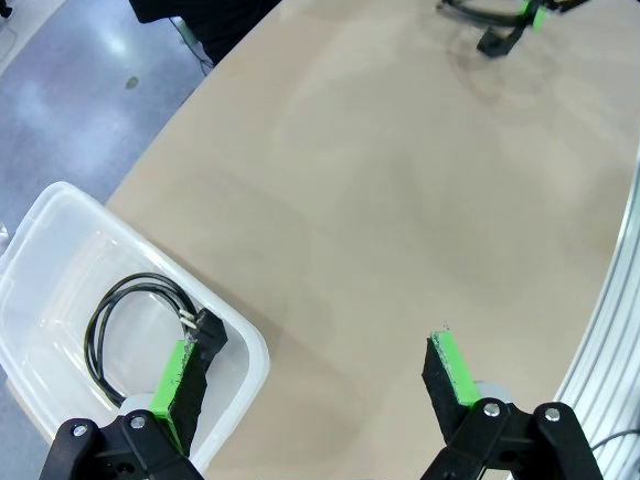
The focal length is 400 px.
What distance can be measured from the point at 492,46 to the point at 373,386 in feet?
1.380

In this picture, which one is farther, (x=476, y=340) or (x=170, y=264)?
(x=476, y=340)

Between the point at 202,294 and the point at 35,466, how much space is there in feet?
5.727

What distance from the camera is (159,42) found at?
1861mm

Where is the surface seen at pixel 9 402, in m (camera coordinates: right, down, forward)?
(-1.440, 0.748, 1.343)

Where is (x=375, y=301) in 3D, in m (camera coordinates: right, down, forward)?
(0.058, 0.064, 0.413)

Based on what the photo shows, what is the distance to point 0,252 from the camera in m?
1.611

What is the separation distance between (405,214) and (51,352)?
1.530 feet

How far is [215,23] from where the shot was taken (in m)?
0.764

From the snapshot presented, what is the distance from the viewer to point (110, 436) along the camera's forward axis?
0.290 feet

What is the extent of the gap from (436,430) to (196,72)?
1.831m

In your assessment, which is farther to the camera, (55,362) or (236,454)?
(55,362)

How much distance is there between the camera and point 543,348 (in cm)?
37.3

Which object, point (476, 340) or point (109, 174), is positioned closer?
point (476, 340)

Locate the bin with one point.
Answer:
(29,251)

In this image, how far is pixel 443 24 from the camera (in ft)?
1.734

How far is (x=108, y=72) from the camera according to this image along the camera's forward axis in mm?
1864

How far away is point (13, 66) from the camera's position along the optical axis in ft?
7.015
